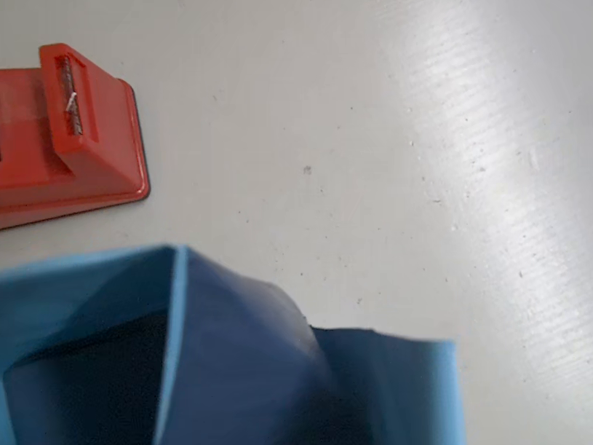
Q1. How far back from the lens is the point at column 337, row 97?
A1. ~0.276 metres

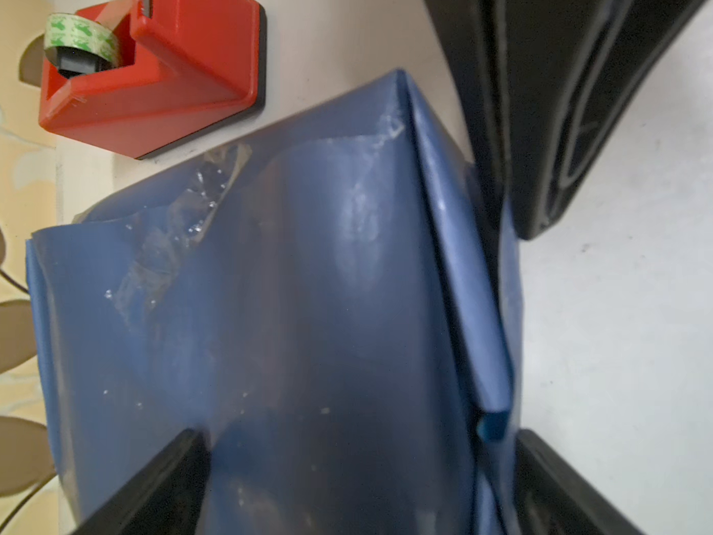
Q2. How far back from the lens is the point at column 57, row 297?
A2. ~0.145 metres

